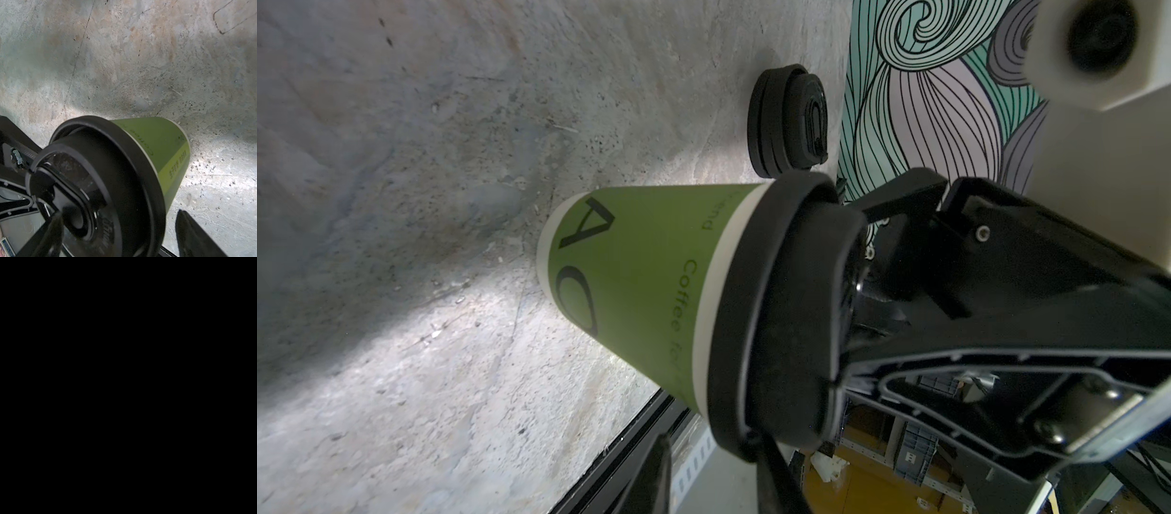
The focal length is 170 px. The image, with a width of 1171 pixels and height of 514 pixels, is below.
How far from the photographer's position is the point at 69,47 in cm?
24.4

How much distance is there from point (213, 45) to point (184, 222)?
13.3 cm

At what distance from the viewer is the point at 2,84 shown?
401mm

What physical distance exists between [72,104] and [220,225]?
23.5cm

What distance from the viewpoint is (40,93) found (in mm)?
309

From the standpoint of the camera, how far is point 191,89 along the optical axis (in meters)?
0.162

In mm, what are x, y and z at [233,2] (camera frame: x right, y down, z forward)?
(81, -92, 133)

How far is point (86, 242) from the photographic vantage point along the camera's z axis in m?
0.080

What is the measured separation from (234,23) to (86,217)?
16.5cm

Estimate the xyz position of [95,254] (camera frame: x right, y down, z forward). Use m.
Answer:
(-0.016, 0.055, 0.079)

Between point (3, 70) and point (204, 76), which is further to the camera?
point (3, 70)

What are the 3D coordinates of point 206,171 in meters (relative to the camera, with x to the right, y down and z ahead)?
(0.074, 0.038, 0.167)

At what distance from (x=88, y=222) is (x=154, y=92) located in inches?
5.46

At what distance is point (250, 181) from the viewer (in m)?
0.149

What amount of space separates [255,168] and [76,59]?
239 mm

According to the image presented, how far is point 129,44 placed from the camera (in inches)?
7.44

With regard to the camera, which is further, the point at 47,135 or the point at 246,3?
the point at 47,135

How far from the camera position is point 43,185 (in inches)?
3.68

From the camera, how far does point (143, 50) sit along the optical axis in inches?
7.13

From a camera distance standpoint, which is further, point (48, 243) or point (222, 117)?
point (222, 117)

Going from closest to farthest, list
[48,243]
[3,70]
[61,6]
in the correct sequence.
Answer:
1. [48,243]
2. [61,6]
3. [3,70]

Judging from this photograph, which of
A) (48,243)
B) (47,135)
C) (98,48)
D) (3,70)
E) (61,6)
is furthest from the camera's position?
(3,70)
